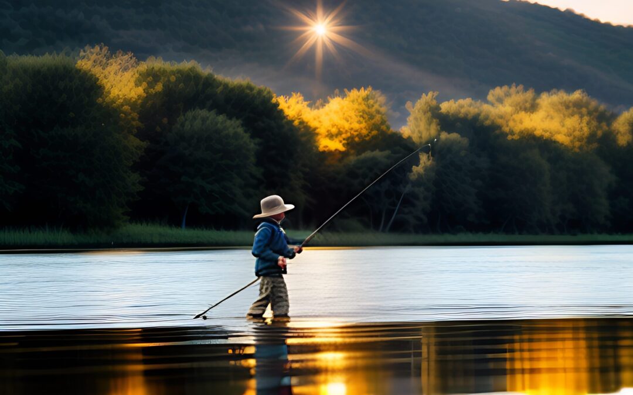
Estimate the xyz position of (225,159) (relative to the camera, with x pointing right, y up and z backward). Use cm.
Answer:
(-590, 247, -7356)

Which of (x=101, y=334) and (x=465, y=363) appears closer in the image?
(x=465, y=363)

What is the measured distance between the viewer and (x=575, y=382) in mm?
8031

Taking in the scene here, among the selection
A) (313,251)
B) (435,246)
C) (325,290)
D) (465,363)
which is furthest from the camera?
(435,246)

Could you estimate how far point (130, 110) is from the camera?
72312 millimetres

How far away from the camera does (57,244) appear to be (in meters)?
57.7

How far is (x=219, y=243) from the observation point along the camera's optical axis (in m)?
66.7

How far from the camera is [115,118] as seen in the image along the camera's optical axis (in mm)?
64125

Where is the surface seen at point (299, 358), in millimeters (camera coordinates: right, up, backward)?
(-145, -1356, -9562)

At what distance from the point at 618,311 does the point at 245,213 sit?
6068 cm

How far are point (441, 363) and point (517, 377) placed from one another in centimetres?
109

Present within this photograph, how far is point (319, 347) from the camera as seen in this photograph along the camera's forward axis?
34.2 ft

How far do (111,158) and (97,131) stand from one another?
1.71 metres

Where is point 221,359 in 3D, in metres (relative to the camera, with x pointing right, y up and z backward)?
(-0.80, -1.37, -9.59)

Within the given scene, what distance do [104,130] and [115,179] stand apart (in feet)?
9.17

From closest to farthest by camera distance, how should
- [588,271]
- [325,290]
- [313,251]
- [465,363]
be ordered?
[465,363], [325,290], [588,271], [313,251]

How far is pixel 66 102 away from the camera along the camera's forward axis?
202ft

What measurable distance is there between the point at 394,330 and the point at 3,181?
50814mm

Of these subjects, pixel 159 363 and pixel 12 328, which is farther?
pixel 12 328

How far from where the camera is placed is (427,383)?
319 inches

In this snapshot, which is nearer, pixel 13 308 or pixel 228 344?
pixel 228 344

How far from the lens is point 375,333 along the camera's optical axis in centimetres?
1191

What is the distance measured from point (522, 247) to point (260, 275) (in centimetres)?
5473
